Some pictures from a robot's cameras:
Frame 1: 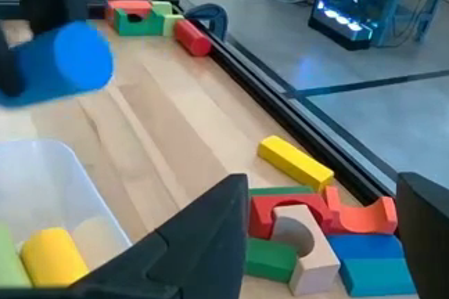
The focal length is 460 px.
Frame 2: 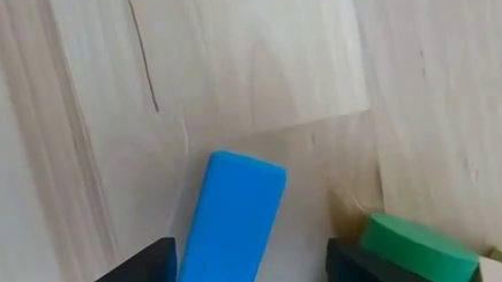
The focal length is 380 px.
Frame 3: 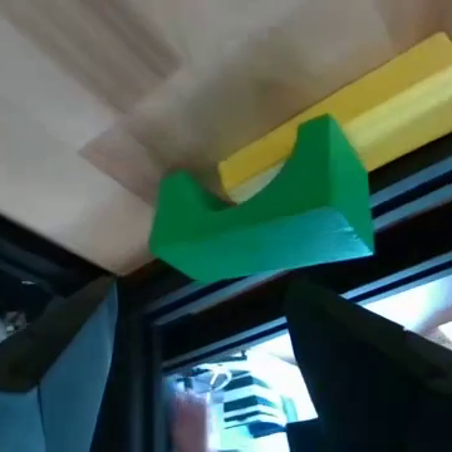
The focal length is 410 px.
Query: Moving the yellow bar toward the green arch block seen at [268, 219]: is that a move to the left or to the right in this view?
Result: Left.
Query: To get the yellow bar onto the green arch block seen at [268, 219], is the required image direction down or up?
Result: Down.
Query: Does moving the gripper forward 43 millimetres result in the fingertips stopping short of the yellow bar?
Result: No.
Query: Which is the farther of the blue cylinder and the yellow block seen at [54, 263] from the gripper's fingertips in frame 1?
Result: The yellow block.
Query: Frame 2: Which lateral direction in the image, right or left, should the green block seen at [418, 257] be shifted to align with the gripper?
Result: Left.
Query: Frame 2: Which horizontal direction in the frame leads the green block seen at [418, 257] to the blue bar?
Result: Left.
